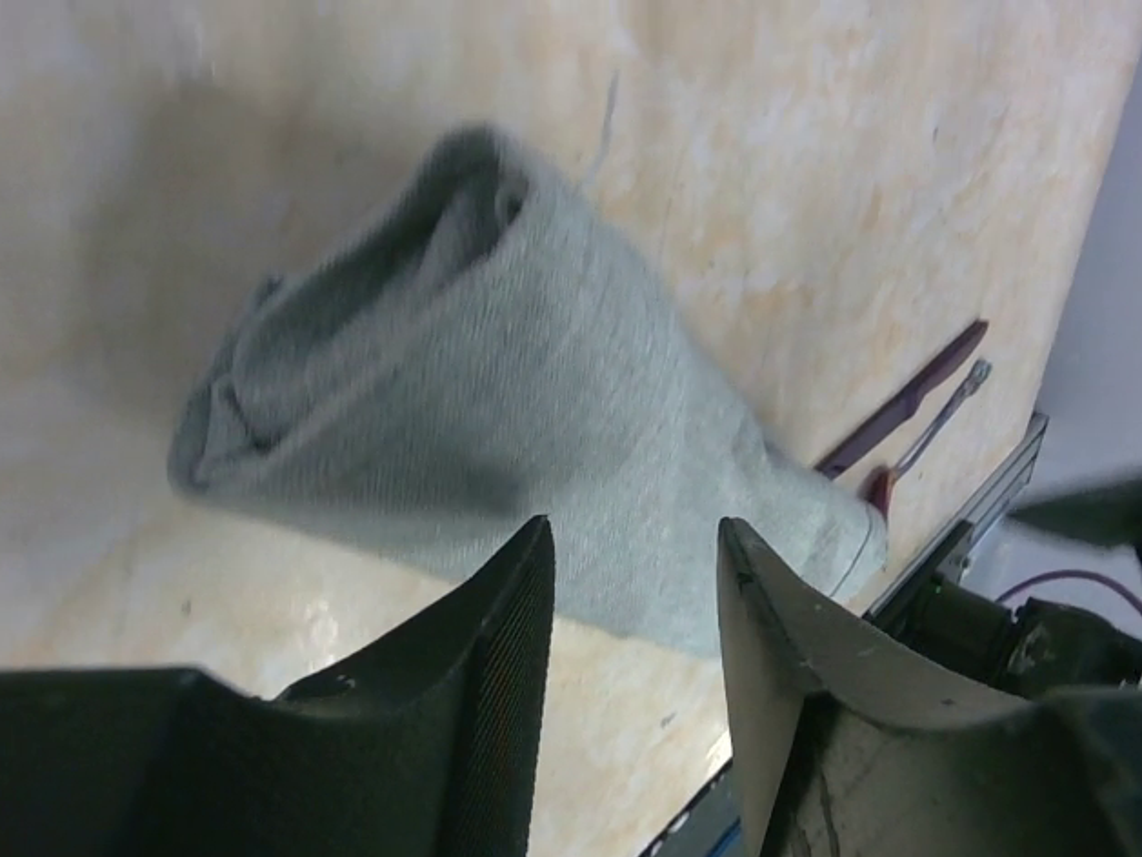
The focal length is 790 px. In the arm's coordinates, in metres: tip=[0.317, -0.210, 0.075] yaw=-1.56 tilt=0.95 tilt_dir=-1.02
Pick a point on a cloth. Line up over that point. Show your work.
Cloth: pixel (460, 386)
Going straight down, the gripper lands at: (438, 447)
Error right in the image ≈ -0.027 m, ignoring height (the point only appears right of the landing spot because of the viewpoint)
Error up in the image ≈ 0.036 m
Image right, in the arm's axes = (cos(yaw), sin(yaw)) = (cos(-1.56), sin(-1.56)) = (0.011, -1.000)
Image up, in the arm's axes = (-sin(yaw), cos(yaw)) = (1.000, 0.011)
Move = error right · image right + error up · image up = -0.027 · (0.011, -1.000) + 0.036 · (1.000, 0.011) = (0.036, 0.027) m
Target = tip + move = (0.317, -0.210) + (0.036, 0.027) = (0.353, -0.183) m
Length of the move = √(0.036² + 0.027²) = 0.045 m
Lined up before moving (within 0.02 m)? 0.045 ≥ 0.02, so no
